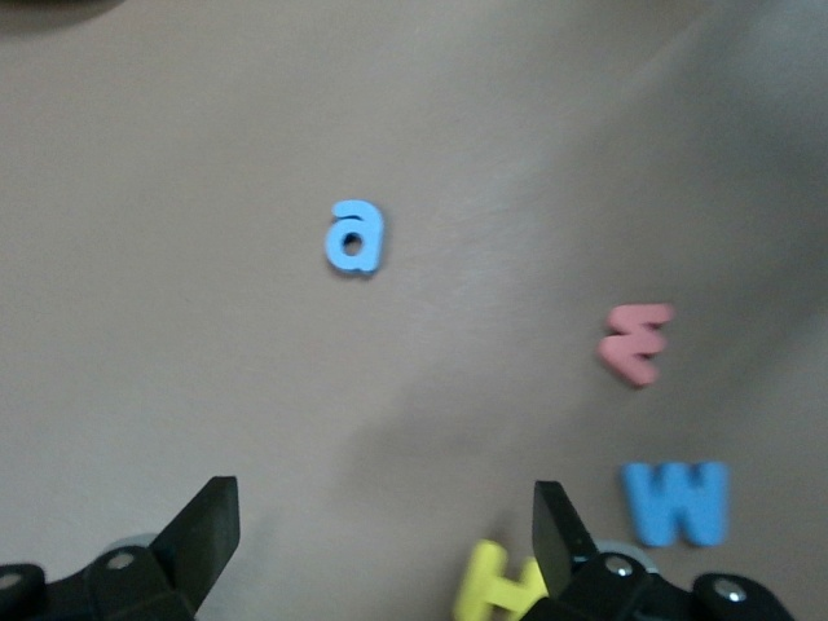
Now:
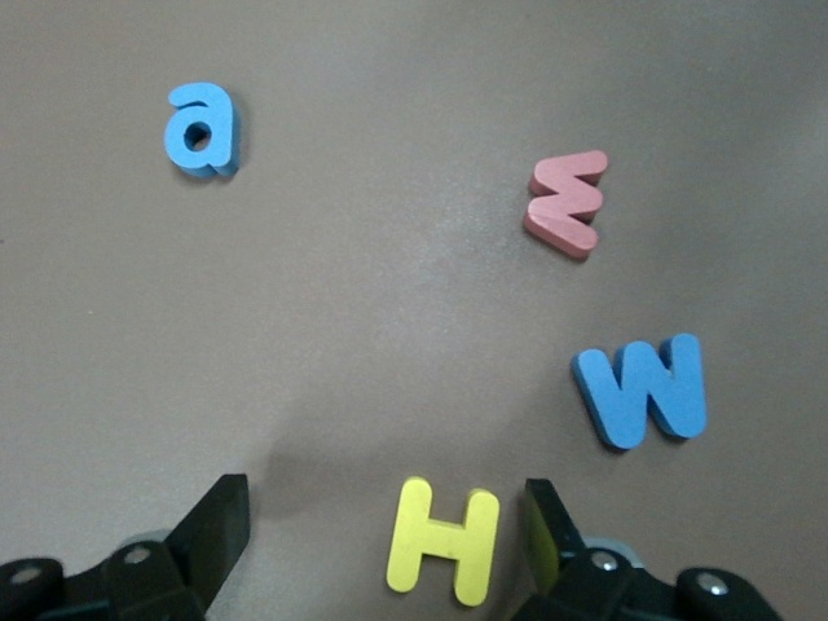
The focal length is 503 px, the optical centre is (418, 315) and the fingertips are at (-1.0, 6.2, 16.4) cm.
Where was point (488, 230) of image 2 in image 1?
[565, 353]
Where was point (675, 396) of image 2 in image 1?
[701, 510]
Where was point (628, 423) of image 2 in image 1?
[659, 526]
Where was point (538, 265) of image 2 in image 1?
[603, 387]
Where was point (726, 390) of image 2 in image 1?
[743, 510]
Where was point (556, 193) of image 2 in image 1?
[626, 334]
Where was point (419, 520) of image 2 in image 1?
[485, 574]
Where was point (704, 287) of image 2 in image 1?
[735, 426]
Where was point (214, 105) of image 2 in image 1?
[368, 221]
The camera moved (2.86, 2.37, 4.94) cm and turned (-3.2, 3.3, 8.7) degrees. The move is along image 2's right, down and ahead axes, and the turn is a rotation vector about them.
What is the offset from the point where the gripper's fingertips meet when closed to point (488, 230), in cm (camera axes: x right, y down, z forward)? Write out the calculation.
Match in image 1: (565, 353)
Lens distortion: small
Corrected for the turn = (565, 353) rotated by (3.2, -3.3, -8.7) degrees = (536, 304)
Parallax in y = 304 - 230 = 74 px
Pixels from centre = 304 - 315 = -11 px
Depth = (focal length * move down - pixels from centre * move ahead) / parallax = (503 * 2.37 - (-11) * 4.94) / 74 = (1192.11 - (-54.34)) / 74 = 1246.45 / 74 = 16.8 cm
Right of the camera = (x - centre x) * depth / focal length = (488 - 418) * 16.8 / 503 = 2.3 cm
Down from the camera = (y - centre y) * depth / focal length = (230 - 315) * 16.8 / 503 = -2.8 cm
Offset = (right, down, depth) - fingertips = (2.3, -2.8, 16.8) - (-1.0, 6.2, 16.4) = (3.3, -9.0, 0.4) cm
Is that point where the fingertips would close? no
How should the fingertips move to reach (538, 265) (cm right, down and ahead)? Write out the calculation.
Match in image 1: (603, 387)
Lens distortion: small
Corrected for the turn = (603, 387) rotated by (3.2, -3.3, -8.7) degrees = (576, 332)
Parallax in y = 332 - 265 = 67 px
Pixels from centre = 332 - 315 = 17 px
Depth = (focal length * move down - pixels from centre * move ahead) / parallax = (503 * 2.37 - 17 * 4.94) / 67 = (1192.11 - 83.98) / 67 = 1108.13 / 67 = 16.5 cm
Right of the camera = (x - centre x) * depth / focal length = (538 - 418) * 16.5 / 503 = 3.9 cm
Down from the camera = (y - centre y) * depth / focal length = (265 - 315) * 16.5 / 503 = -1.6 cm
Offset = (right, down, depth) - fingertips = (3.9, -1.6, 16.5) - (-1.0, 6.2, 16.4) = (4.9, -7.8, 0.1) cm
Is that point where the fingertips would close? no
